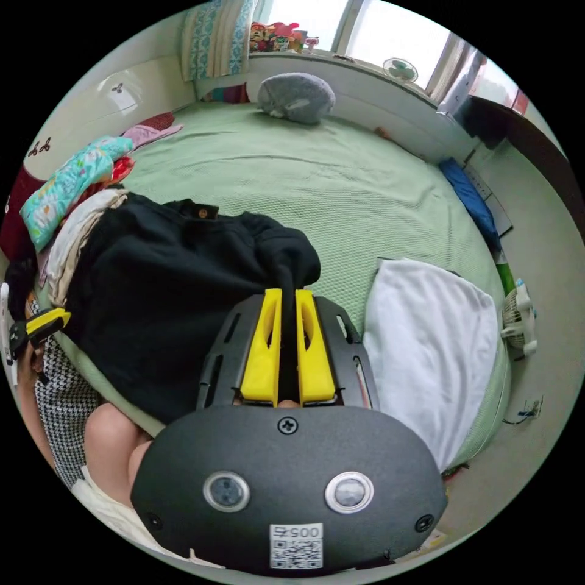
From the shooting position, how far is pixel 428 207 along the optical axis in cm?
48.4

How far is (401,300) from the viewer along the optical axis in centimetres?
23.3

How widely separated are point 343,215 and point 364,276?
0.565 feet

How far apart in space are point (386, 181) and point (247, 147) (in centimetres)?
53.1

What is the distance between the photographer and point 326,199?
0.390 m

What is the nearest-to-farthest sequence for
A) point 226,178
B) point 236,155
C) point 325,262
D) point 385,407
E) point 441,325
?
point 385,407, point 441,325, point 325,262, point 226,178, point 236,155

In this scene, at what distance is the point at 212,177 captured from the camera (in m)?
0.379

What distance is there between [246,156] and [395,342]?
2.130ft

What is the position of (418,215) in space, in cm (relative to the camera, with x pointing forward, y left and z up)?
(44.4, -42.4, 27.1)

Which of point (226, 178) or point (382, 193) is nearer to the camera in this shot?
point (226, 178)

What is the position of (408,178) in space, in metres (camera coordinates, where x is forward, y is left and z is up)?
(0.560, -0.530, 0.539)

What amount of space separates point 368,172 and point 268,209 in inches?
18.31

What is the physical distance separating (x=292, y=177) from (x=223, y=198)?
0.674 ft

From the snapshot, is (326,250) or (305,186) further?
(305,186)

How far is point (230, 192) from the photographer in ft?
1.186

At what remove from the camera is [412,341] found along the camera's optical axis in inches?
7.79

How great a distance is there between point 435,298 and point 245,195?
44.6cm

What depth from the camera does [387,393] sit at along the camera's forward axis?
17.1 centimetres

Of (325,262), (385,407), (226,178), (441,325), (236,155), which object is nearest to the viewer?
(385,407)

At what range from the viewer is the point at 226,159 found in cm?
42.0

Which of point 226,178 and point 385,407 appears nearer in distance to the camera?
point 385,407

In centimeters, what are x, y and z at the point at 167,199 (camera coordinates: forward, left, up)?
(33.0, 33.0, 25.2)

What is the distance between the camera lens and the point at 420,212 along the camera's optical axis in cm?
45.6
